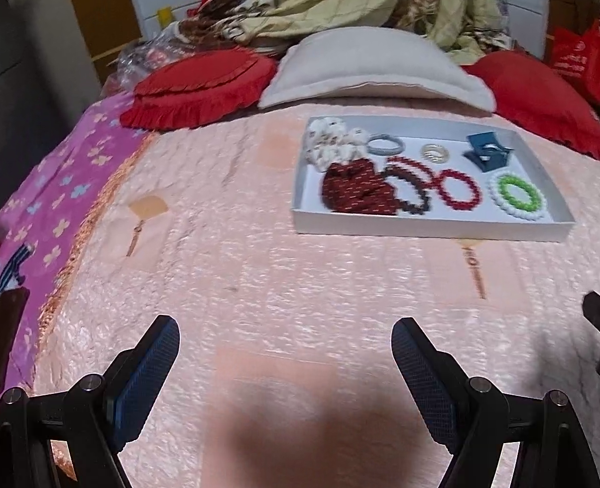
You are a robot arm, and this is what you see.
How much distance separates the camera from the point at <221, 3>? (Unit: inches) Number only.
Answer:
31.2
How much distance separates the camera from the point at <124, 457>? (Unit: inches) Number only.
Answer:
6.8
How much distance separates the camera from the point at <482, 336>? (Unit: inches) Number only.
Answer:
8.7
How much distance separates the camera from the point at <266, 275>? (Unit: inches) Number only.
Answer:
11.3
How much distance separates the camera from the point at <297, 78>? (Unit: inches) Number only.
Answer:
19.2
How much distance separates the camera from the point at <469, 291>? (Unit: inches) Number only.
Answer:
9.9
